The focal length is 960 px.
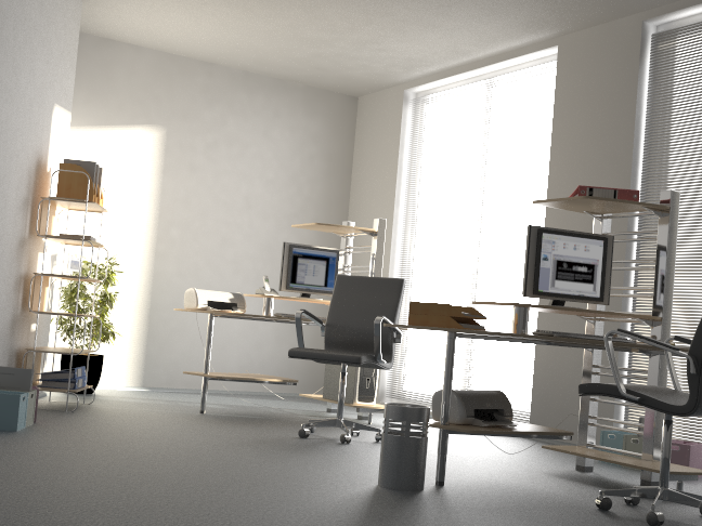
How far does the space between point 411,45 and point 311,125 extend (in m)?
1.83

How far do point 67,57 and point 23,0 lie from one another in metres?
1.28

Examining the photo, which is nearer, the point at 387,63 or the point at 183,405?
the point at 183,405

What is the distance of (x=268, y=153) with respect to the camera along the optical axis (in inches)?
356

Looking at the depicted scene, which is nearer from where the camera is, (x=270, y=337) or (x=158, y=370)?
(x=158, y=370)

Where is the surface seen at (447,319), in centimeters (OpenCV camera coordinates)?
(46, 27, 454)

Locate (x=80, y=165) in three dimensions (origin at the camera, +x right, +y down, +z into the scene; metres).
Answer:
(-1.84, -0.66, 6.53)

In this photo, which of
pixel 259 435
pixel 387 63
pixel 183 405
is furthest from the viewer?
pixel 387 63

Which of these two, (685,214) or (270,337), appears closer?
(685,214)

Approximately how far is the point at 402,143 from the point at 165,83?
220 centimetres

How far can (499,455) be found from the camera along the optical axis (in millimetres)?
5837

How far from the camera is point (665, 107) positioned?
6.36m

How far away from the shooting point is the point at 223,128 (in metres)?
8.82

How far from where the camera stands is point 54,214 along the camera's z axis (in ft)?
22.0

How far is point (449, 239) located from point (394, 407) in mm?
4280

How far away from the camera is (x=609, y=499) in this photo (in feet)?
13.6

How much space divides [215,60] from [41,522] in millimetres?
6241

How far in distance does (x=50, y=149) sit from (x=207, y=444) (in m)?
2.69

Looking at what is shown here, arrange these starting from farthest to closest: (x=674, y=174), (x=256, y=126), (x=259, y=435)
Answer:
1. (x=256, y=126)
2. (x=674, y=174)
3. (x=259, y=435)

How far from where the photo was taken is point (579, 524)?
3.76 m

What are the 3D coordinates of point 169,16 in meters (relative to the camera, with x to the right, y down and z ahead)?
(-1.41, -1.92, 7.52)

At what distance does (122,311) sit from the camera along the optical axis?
829 cm

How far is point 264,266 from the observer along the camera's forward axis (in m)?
9.02
